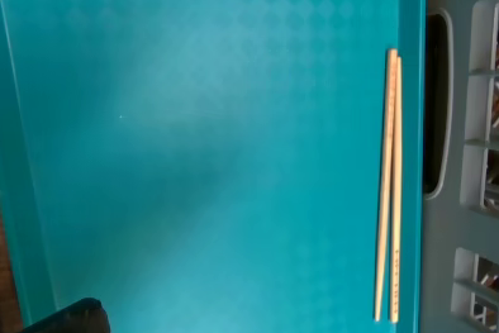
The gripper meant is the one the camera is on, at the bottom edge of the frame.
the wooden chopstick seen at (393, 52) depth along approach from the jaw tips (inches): 10.8
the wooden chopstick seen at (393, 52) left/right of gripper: right
